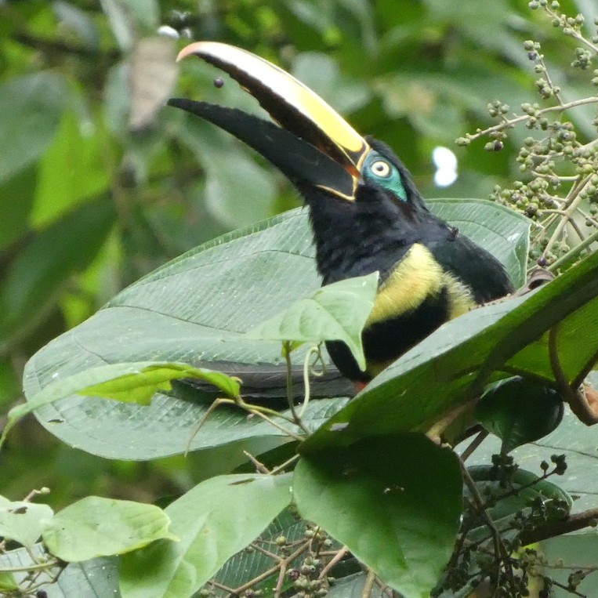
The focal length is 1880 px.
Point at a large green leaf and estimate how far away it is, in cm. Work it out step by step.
Location: (215, 333)
Edges: (38, 411), (505, 208)
Apparent size = √((505 - 38)² + (411 - 208)²) = 509 px
Actual size ≈ 27.5 cm
Distance = focal length · actual size / apparent size = 1880 · 27.5 / 509 = 101.6 cm
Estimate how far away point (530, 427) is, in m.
0.870
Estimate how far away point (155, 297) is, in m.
1.016
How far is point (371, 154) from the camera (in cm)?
126.0
